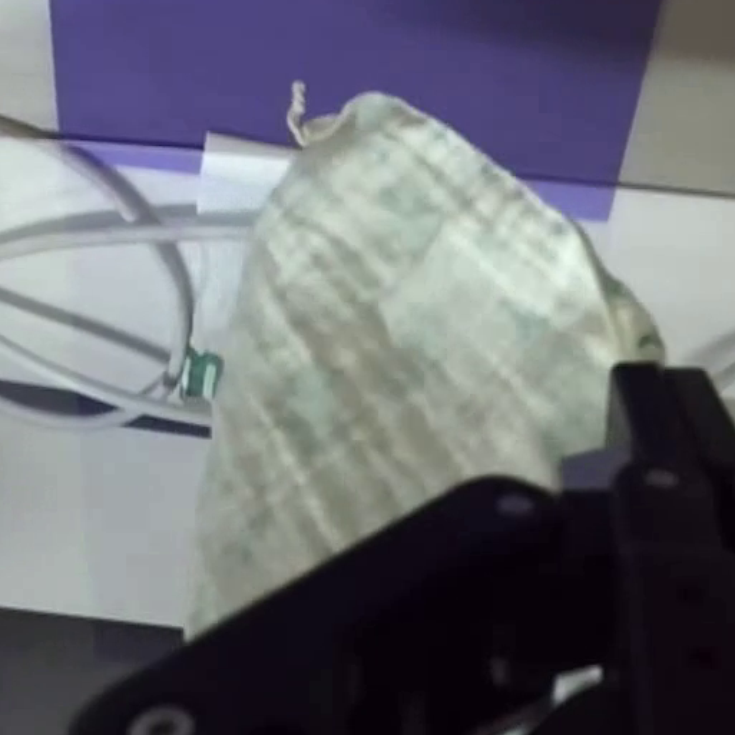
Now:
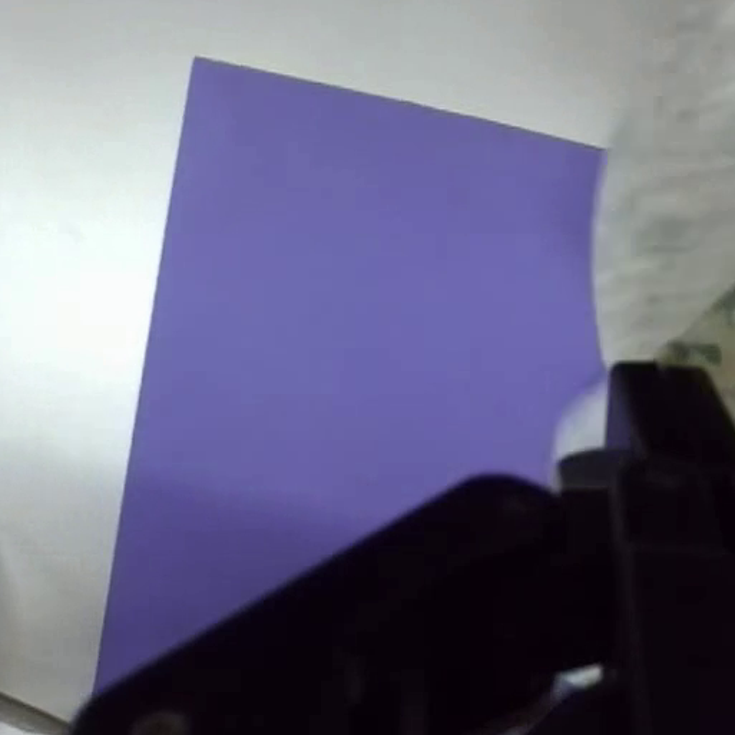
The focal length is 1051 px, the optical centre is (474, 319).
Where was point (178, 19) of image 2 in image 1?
out of view
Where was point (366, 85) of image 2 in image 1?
out of view
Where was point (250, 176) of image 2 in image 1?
out of view
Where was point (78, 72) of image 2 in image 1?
out of view
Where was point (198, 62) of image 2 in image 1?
out of view
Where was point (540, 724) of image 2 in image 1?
on the gripper
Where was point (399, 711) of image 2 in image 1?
on the gripper
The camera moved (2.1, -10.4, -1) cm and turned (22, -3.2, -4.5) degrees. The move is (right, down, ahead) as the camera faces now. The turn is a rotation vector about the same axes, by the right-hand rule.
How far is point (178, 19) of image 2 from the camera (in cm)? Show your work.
Match in image 1: out of view, so can't triangulate
Depth ≈ 42.9 cm
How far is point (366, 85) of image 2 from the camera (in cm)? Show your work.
Match in image 1: out of view, so can't triangulate
Depth ≈ 43.1 cm
